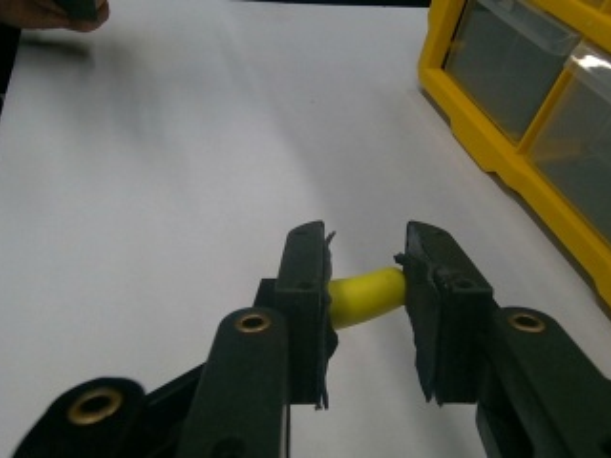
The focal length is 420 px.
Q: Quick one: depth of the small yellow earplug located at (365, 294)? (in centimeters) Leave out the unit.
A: 8.7
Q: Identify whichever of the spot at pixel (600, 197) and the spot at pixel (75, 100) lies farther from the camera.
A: spot at pixel (75, 100)
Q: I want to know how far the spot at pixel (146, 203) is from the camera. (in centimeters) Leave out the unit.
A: 24.8
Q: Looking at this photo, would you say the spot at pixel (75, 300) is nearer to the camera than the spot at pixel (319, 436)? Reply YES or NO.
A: NO
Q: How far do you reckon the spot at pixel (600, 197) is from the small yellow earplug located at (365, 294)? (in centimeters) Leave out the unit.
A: 21.4
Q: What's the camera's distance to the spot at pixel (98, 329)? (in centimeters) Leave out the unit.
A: 19.4
